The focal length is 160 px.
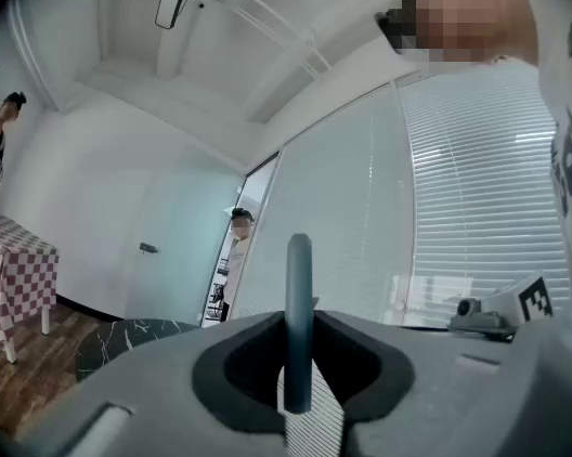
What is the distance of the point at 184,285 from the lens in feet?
5.871

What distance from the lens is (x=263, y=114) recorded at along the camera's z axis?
265.1 cm

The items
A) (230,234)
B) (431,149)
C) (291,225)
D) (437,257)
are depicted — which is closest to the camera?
(437,257)

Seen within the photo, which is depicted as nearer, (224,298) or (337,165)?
(337,165)

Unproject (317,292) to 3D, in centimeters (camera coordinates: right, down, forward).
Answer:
(13.9, 28.6, 68.1)

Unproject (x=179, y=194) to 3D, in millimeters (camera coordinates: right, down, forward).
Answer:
(-1314, -423, 1827)

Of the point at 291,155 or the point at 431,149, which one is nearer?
the point at 431,149

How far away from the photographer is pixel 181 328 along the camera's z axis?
78.6cm

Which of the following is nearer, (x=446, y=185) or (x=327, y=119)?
(x=446, y=185)

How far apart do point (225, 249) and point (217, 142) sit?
1.575 meters

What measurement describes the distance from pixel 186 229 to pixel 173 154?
97.1 cm

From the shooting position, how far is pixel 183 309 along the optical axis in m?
1.741

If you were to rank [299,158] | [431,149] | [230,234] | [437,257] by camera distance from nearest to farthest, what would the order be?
1. [437,257]
2. [431,149]
3. [299,158]
4. [230,234]

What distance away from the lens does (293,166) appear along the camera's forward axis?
1297 millimetres

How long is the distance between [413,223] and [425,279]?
0.194m

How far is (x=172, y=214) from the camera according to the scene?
5.811ft

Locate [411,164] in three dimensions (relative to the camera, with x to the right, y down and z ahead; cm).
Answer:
(49.6, -26.5, 52.8)

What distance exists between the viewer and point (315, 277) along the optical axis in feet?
2.362

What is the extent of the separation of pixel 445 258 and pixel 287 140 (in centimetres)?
166.1

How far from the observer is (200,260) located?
76.60 inches

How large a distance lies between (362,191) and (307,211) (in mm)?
348

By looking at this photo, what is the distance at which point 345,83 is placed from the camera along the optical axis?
3.869 ft

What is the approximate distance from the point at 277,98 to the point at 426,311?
3.168 metres
